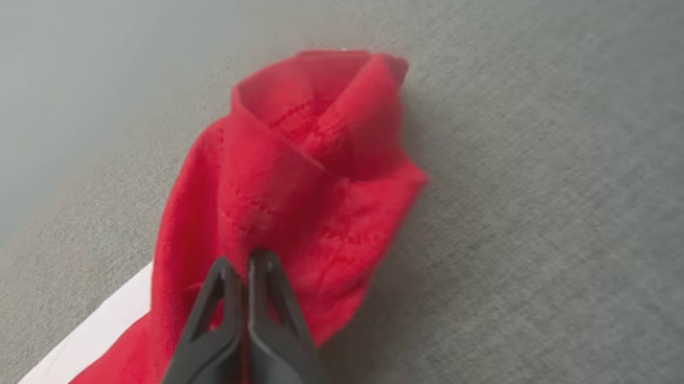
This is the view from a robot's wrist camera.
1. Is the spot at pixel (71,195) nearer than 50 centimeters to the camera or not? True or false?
true
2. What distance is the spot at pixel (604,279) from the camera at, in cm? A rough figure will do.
~12 centimeters
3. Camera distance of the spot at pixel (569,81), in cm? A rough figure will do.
~16 centimeters
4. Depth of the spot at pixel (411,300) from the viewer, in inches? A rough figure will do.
~5 inches
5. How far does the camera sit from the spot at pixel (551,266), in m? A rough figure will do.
~0.13 meters
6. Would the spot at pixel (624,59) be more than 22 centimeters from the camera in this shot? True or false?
false
